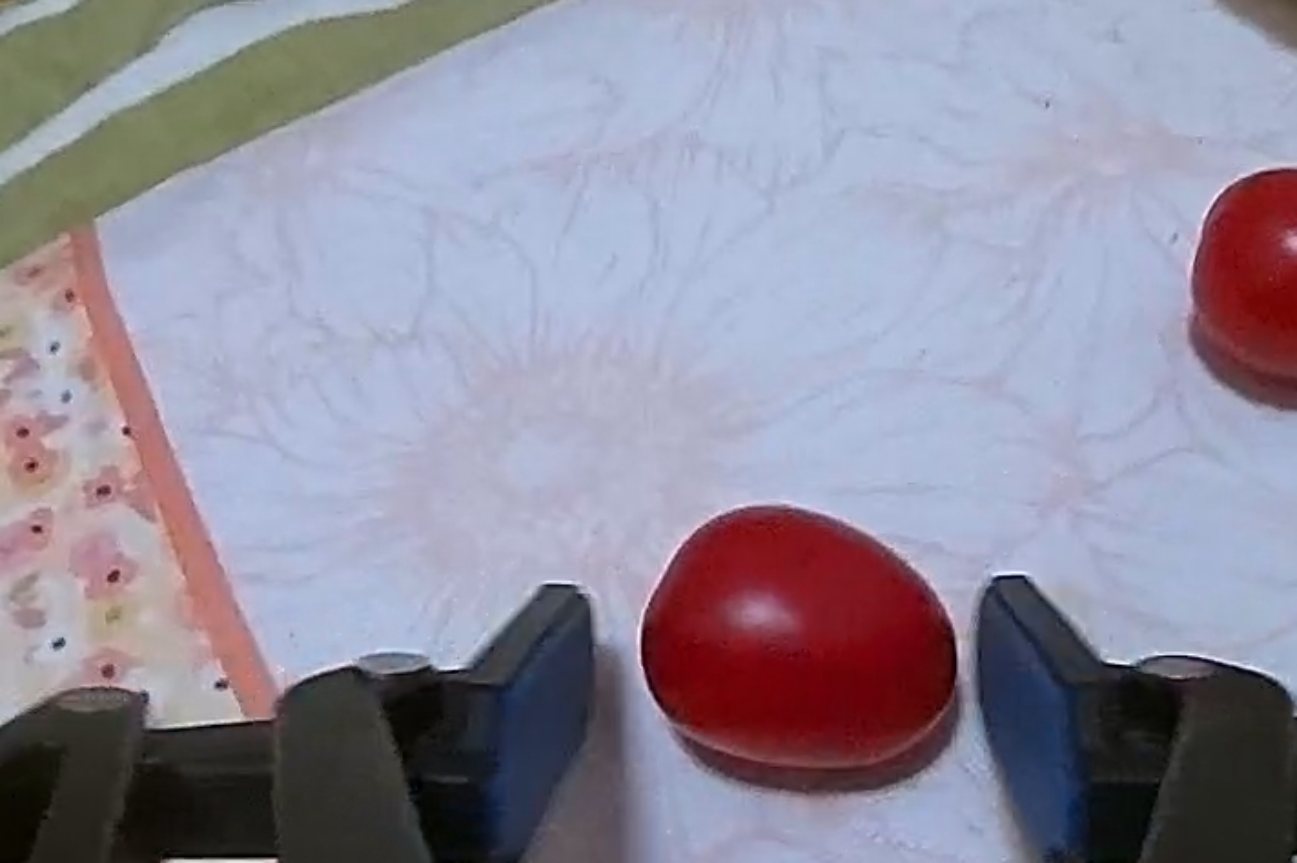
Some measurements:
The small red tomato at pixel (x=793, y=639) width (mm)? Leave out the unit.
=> 34
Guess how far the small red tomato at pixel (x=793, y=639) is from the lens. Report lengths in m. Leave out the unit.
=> 0.14
